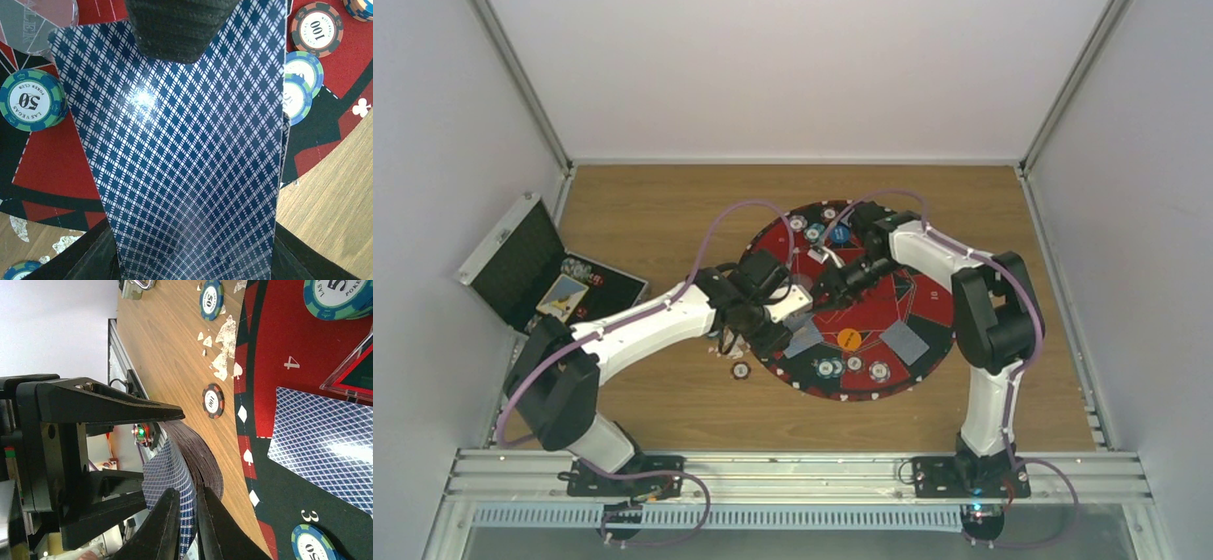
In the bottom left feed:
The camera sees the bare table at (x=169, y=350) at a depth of 34 centimetres.
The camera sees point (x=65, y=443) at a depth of 16 centimetres.
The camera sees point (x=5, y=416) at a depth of 11 centimetres.
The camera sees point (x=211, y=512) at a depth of 7 centimetres.
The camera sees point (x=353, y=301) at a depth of 11 centimetres.
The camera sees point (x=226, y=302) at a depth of 22 centimetres.
